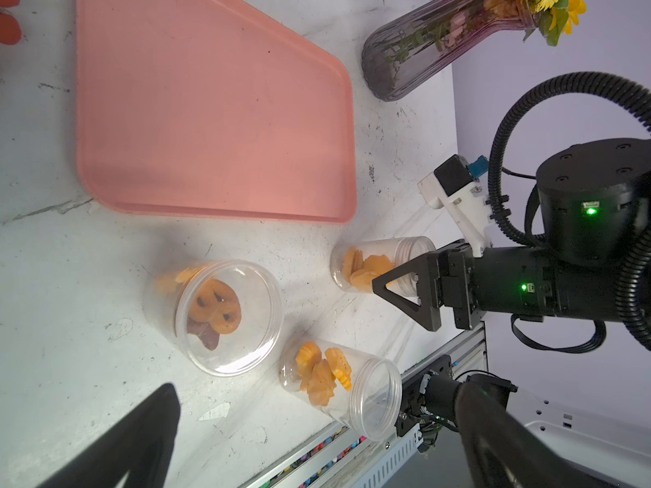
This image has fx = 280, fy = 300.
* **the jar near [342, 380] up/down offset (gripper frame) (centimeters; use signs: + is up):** -14.2
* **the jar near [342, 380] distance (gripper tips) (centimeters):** 18.6
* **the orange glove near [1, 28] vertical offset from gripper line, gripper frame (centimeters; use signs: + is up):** 12.4
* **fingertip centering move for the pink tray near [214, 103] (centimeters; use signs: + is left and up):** (10.9, 7.9)
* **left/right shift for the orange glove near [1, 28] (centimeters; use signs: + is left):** 20.8
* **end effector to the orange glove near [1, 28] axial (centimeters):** 15.6
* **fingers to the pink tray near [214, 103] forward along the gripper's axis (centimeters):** 25.0
